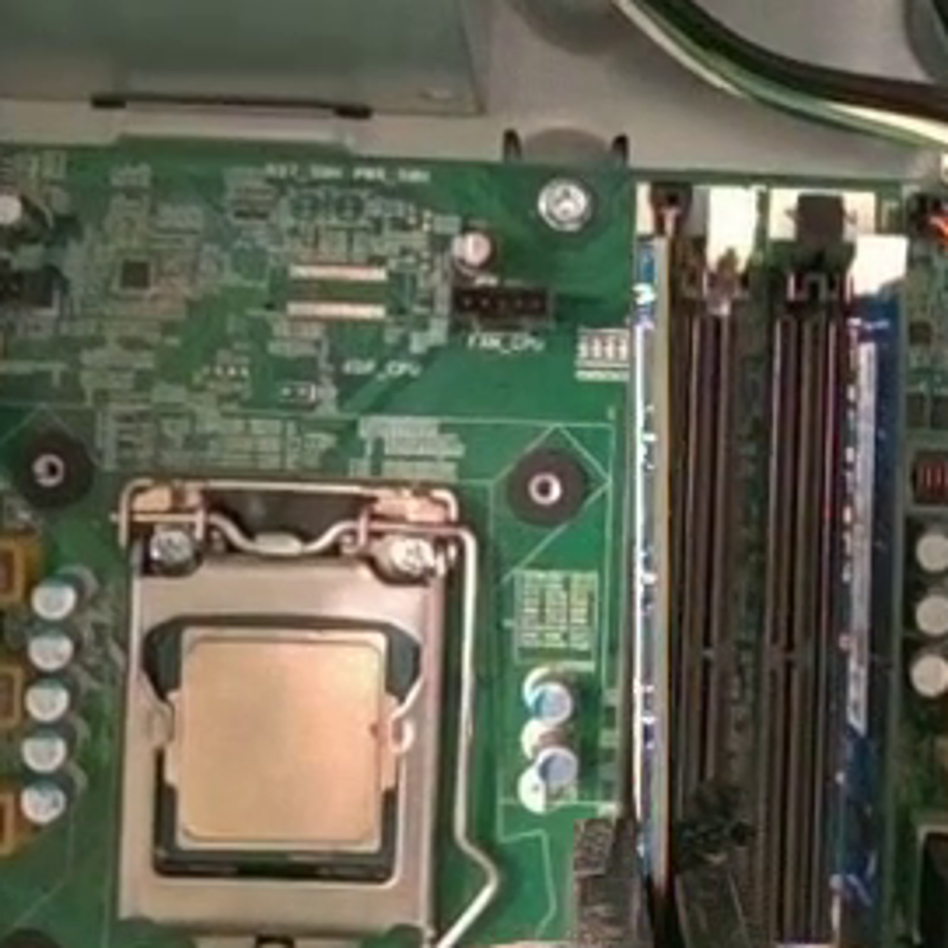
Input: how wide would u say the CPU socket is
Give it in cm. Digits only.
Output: 4.6
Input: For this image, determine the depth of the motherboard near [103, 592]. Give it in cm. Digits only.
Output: 20.7
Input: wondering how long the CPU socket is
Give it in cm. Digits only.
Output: 6.6
